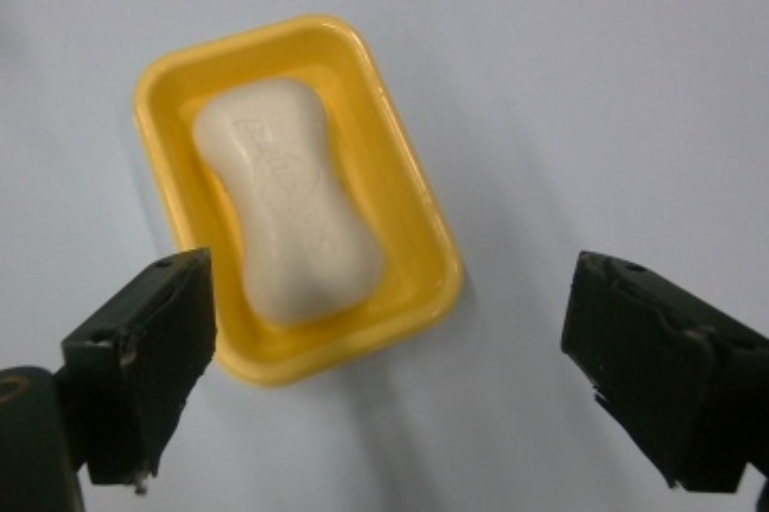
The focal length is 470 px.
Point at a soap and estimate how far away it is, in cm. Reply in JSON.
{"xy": [315, 257], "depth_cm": 15.6}
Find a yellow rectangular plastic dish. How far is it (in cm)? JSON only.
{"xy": [308, 48], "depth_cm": 18.8}
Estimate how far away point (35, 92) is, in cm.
20.5
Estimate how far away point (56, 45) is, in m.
0.210
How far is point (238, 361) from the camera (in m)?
0.153
